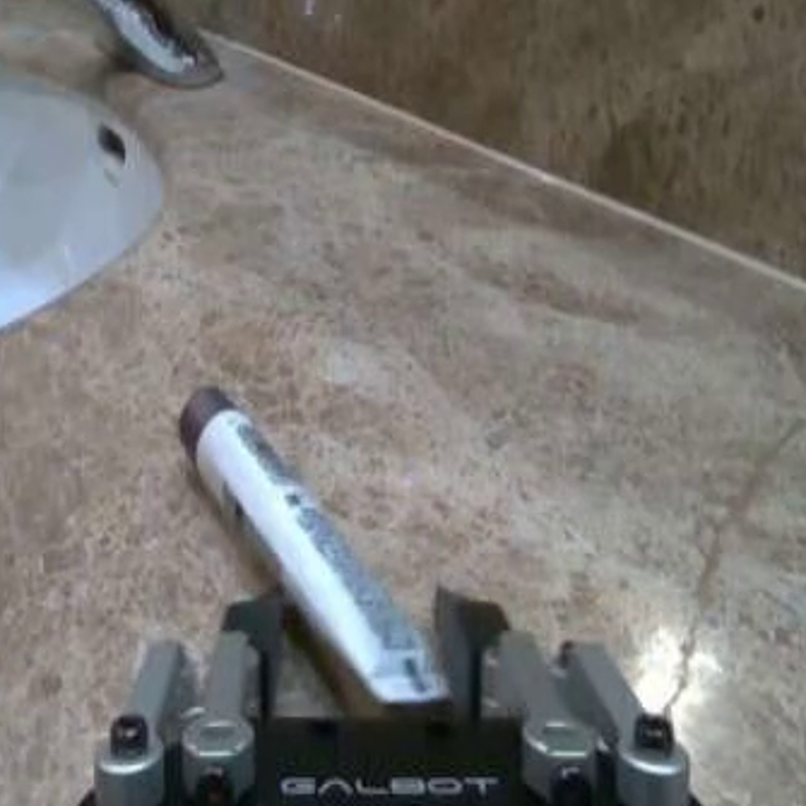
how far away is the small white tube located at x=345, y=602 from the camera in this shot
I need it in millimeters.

217 mm

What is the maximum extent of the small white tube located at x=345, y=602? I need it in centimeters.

11.1 cm

